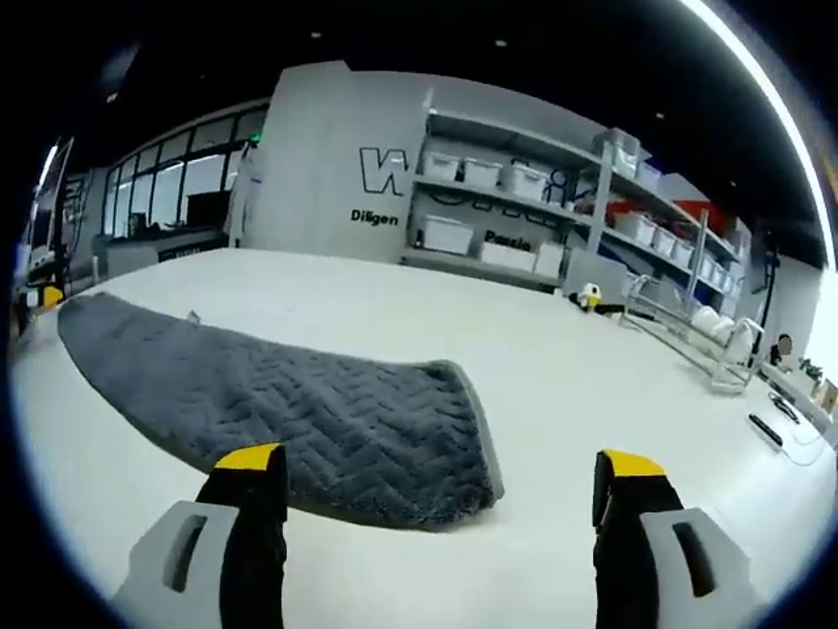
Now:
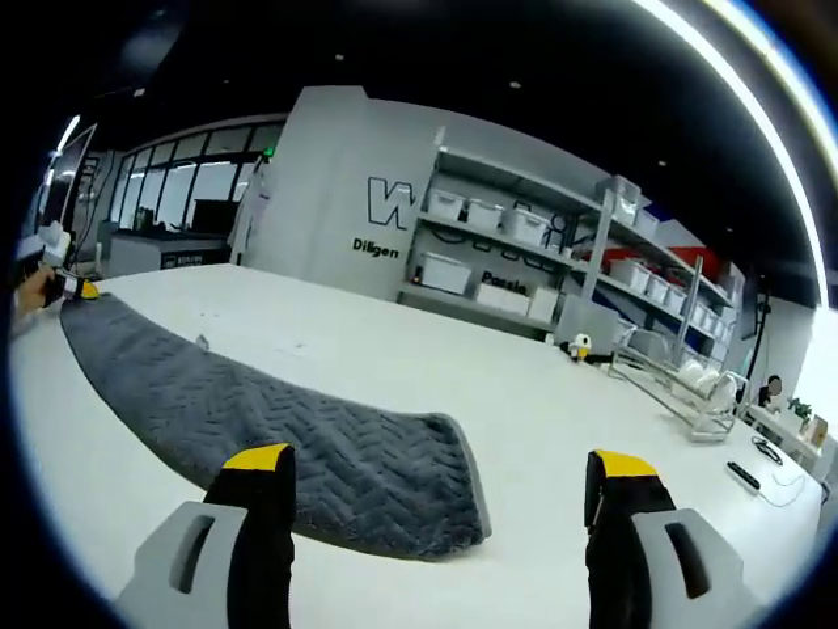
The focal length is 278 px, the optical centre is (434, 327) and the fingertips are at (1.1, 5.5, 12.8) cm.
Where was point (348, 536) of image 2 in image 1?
[332, 503]
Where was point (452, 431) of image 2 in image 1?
[455, 378]
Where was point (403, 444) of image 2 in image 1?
[401, 396]
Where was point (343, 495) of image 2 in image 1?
[329, 456]
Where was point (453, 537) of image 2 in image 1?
[458, 501]
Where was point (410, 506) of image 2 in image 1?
[406, 464]
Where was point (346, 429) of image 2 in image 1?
[336, 383]
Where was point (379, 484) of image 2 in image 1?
[370, 439]
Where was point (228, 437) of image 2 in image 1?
[210, 402]
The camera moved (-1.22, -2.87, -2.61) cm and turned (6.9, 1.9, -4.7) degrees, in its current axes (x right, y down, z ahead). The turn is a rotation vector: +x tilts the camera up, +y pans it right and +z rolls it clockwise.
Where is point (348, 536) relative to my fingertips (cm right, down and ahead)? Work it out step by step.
In image 1: (332, 503)
Lens distortion: large, but it mostly cancels out here
Without the rotation = (332, 503) rotated by (-6.9, -1.9, 4.7) degrees = (295, 546)
Shift in x = 295 - 348 = -53 px
Pixels from centre = 295 - 434 = -139 px
Depth = (focal length * move right - pixels from centre * move ahead) / shift = (278 * (-1.22) - (-139) * (-2.61)) / (-53) = (-339.16 - 362.79) / (-53) = -701.95 / (-53) = 13.2 cm
Right of the camera ~ -5.4 cm
Down from the camera ~ 13.2 cm
Offset = (right, down, depth) - fingertips = (-5.4, 13.2, 13.2) - (1.1, 5.5, 12.8) = (-6.5, 7.7, 0.4) cm
Between the fingers? no
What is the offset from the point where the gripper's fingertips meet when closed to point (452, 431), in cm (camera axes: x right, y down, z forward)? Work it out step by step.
In image 1: (455, 378)
Lens distortion: too large to triangulate
Depth ~ 26.0 cm
Right of the camera ~ 1.7 cm
Down from the camera ~ 10.2 cm
Offset = (right, down, depth) - fingertips = (1.7, 10.2, 26.0) - (1.1, 5.5, 12.8) = (0.6, 4.7, 13.2) cm
Between the fingers? no
